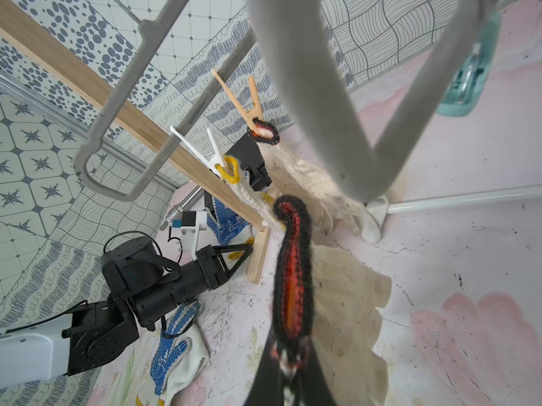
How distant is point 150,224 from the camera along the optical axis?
90.8cm

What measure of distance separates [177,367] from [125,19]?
2.261ft

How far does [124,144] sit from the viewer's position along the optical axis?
85.2 cm

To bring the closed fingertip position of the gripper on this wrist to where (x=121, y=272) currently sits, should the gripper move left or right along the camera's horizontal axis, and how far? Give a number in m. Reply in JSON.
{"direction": "left", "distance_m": 0.217}

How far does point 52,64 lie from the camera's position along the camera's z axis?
0.231m

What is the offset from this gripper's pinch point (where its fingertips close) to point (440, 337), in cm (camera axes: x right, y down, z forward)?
(17.7, 8.7, 14.0)

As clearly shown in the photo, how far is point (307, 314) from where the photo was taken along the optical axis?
70 mm

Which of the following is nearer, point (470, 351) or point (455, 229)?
point (470, 351)

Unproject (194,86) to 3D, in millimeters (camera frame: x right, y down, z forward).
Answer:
(-205, -296, 624)

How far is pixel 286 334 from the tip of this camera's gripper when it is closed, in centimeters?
3.2

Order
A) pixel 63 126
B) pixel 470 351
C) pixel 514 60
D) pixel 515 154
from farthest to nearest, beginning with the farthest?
pixel 63 126 > pixel 514 60 > pixel 515 154 > pixel 470 351

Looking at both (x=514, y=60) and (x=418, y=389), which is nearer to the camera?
(x=418, y=389)

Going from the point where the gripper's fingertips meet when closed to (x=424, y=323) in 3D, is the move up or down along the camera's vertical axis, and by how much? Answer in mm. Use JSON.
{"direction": "down", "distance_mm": 79}

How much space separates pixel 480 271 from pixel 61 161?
103.4 cm

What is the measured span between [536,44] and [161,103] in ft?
2.657

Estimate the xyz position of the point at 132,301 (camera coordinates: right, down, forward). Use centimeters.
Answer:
(-20.8, 13.9, 36.1)

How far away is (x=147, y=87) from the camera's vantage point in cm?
65.2

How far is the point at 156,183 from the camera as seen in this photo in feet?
3.174

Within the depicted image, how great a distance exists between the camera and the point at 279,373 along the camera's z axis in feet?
0.212

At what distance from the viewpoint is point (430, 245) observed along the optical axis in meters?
0.281

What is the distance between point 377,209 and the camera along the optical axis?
32.5cm

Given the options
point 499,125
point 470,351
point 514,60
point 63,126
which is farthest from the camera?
point 63,126

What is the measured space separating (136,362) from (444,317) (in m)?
0.652

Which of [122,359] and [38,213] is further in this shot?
[38,213]

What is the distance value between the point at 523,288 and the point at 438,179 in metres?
0.149

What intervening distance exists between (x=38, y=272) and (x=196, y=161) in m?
0.628

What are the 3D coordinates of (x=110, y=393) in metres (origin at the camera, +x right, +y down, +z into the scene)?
(-0.379, 0.423, 0.575)
